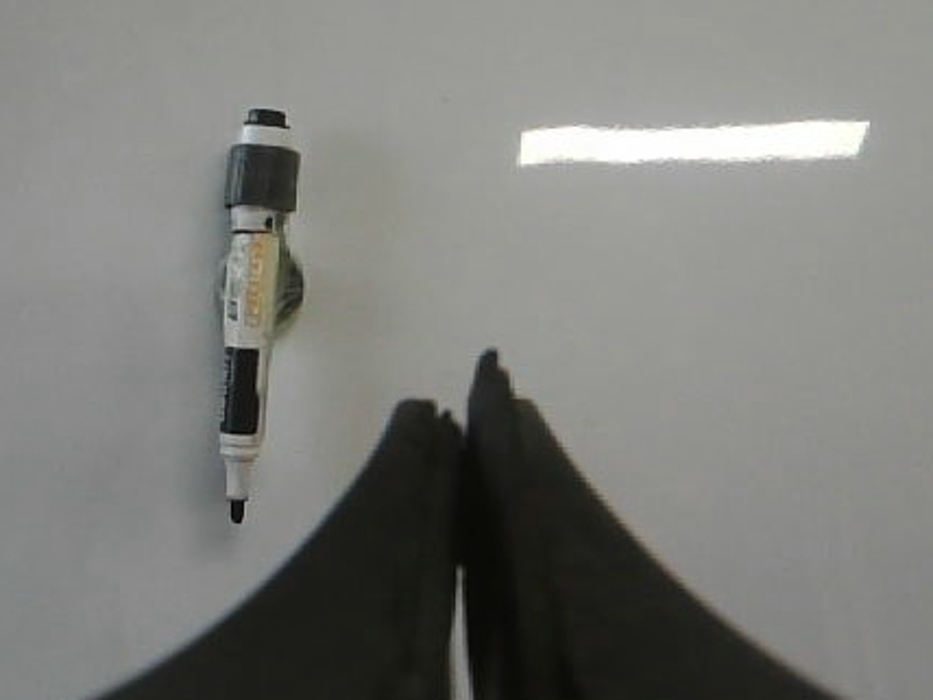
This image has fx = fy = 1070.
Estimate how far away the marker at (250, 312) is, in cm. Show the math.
Physical size ≈ 13.7 cm
Opposite edges: (232, 519), (268, 109)
Apparent size = √((268 − 232)² + (519 − 109)²) = 412 px
Distance from the camera = focal length × physical size / apparent size = 1070 × 13.7 / 412 = 35.6 cm
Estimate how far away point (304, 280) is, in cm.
37.5
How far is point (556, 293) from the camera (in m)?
0.380
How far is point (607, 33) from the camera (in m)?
0.376
